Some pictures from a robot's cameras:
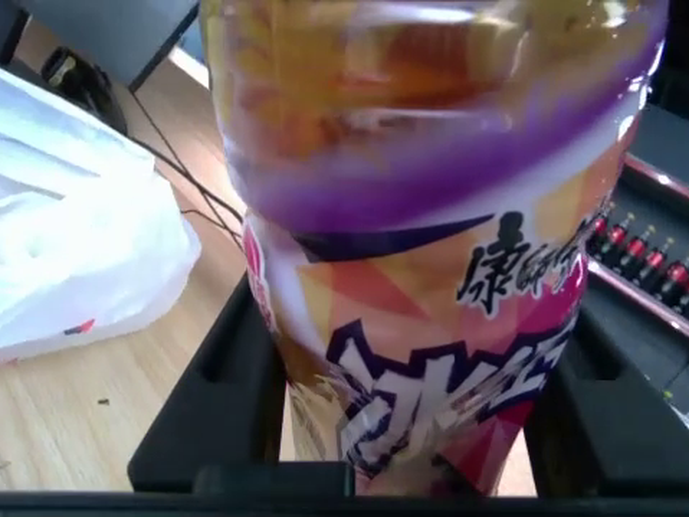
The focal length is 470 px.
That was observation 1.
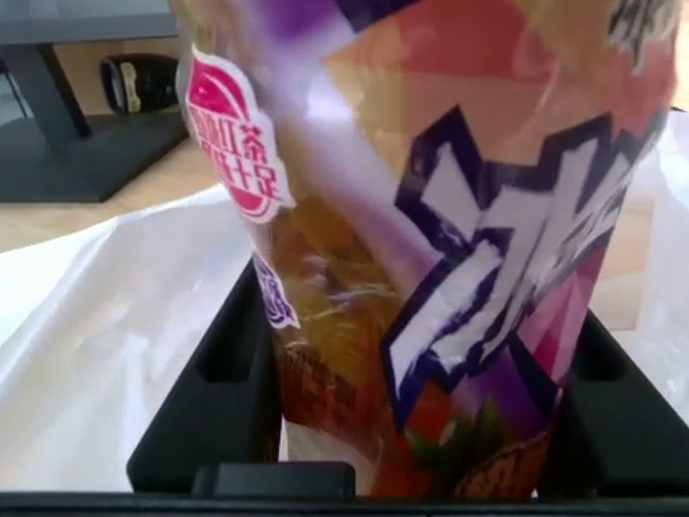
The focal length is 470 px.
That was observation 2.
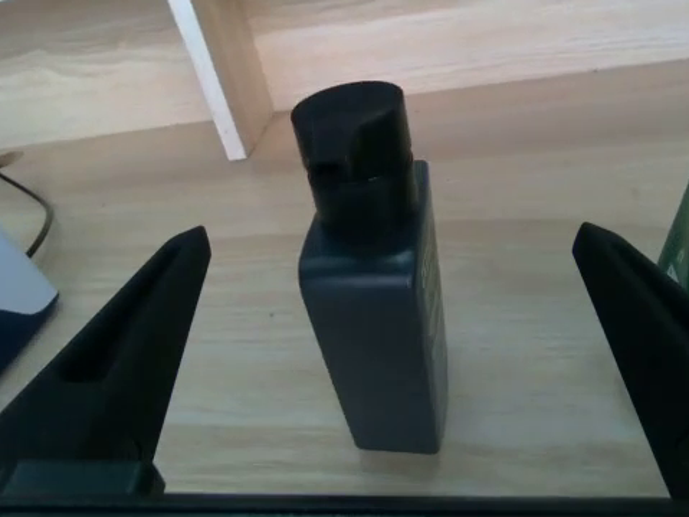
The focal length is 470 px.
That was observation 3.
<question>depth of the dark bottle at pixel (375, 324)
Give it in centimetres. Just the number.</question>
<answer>13.6</answer>
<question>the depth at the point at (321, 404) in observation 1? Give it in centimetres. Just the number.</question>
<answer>8.4</answer>
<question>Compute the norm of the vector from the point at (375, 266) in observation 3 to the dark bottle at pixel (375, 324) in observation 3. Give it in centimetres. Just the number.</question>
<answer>2.1</answer>
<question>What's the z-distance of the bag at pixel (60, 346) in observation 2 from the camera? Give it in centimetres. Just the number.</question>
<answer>12.9</answer>
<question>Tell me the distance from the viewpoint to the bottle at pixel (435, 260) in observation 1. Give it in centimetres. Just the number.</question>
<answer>6.3</answer>
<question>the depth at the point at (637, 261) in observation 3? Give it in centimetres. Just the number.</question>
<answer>10.0</answer>
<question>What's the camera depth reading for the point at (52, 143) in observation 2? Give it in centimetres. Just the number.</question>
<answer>47.9</answer>
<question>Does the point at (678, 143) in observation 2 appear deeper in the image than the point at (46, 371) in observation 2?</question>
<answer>yes</answer>
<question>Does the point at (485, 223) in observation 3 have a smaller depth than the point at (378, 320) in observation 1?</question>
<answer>no</answer>
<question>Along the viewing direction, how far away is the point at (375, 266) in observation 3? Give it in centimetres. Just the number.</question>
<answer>12.4</answer>
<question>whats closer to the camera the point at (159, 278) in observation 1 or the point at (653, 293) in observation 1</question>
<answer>point at (159, 278) in observation 1</answer>
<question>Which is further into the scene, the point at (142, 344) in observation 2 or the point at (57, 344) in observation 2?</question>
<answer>point at (142, 344) in observation 2</answer>
